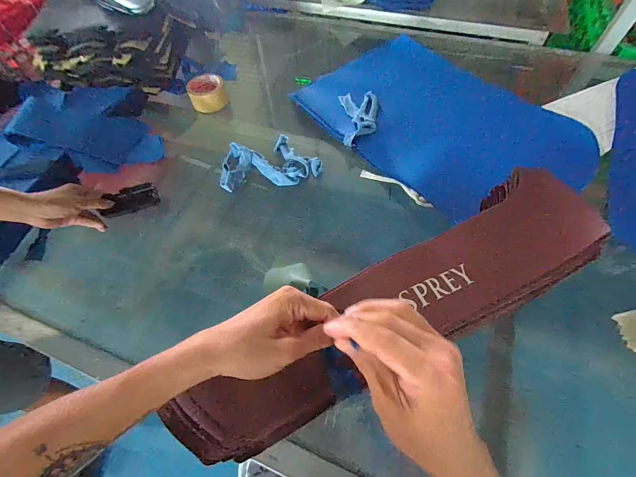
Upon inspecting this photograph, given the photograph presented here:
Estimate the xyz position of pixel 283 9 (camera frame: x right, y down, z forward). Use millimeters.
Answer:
(-117, -772, 1001)

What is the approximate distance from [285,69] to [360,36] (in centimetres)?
29.3

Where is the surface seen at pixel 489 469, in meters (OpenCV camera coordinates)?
(0.127, 0.171, 0.220)

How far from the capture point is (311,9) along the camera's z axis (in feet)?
3.30

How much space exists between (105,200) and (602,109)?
1131mm

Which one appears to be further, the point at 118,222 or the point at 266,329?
the point at 118,222

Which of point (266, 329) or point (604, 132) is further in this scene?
point (604, 132)

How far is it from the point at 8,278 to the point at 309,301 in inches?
26.33

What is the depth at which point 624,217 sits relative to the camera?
0.81 metres

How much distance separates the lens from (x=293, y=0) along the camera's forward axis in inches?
38.94

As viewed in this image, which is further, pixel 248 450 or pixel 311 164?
pixel 311 164

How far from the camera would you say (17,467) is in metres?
0.22

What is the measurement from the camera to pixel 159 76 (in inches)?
31.26

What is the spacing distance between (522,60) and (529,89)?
9.2 cm

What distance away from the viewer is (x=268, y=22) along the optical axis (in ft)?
3.41

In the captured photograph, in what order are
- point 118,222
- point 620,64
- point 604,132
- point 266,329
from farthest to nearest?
1. point 620,64
2. point 604,132
3. point 118,222
4. point 266,329

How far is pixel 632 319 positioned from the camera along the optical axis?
44.4cm

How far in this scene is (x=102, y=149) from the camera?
0.69 m

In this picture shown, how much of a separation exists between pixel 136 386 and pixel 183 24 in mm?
953

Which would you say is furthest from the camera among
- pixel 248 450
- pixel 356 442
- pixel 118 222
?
pixel 118 222

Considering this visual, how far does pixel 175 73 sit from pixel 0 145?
427 mm

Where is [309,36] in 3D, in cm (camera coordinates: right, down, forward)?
(-3.0, -71.9, 105.7)

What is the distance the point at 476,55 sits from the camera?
0.97 meters
